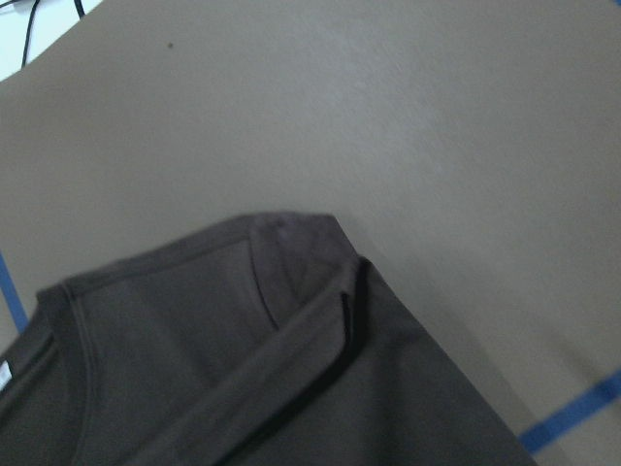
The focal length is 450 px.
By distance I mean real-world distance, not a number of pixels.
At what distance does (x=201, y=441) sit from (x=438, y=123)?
0.22 m

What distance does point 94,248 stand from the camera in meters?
0.29

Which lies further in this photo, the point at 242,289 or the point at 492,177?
the point at 242,289

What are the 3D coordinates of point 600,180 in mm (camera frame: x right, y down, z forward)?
(144, -26, 223)

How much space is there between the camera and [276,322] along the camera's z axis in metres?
0.25

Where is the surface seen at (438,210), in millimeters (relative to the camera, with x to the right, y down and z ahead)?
(68, -11, 241)

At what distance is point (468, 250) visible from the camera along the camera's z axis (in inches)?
9.14

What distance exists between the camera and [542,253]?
0.22 meters

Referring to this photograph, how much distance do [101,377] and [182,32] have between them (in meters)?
0.24

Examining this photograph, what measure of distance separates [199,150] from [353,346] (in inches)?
6.19

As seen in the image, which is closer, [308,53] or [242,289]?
[242,289]

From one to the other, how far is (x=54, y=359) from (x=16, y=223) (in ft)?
0.34

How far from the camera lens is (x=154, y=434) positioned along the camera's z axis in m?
0.25

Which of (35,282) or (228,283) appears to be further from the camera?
(35,282)

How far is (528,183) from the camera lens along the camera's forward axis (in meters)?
0.23

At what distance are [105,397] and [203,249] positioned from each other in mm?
105

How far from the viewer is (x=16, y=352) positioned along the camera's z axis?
29.3 centimetres

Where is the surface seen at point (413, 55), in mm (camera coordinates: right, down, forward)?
(61, -104, 266)

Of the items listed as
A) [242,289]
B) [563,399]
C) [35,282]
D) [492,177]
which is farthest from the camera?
[35,282]

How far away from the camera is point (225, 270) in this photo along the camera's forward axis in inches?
10.45

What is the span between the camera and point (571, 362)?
0.684 ft

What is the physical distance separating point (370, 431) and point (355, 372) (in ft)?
0.10

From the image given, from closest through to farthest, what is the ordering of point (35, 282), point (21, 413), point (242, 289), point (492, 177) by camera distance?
point (492, 177) → point (242, 289) → point (21, 413) → point (35, 282)
